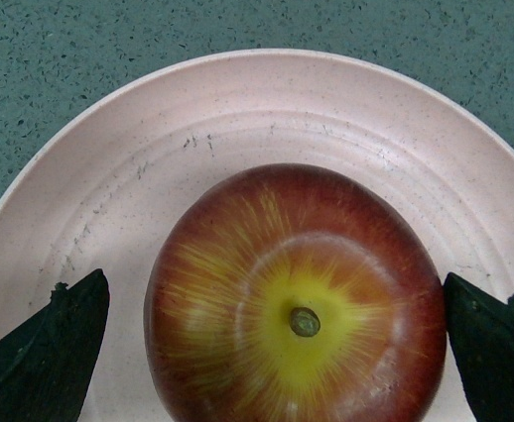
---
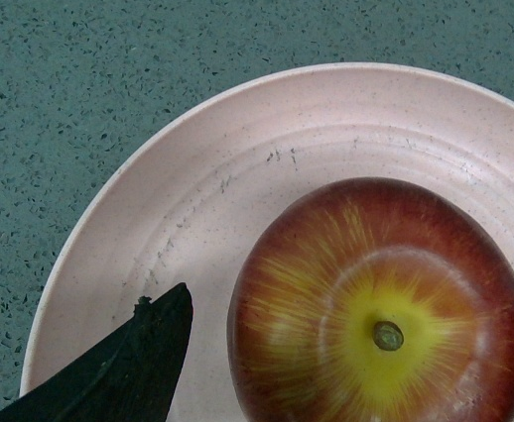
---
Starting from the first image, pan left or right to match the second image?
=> Left.
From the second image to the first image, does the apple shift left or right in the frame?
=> Left.
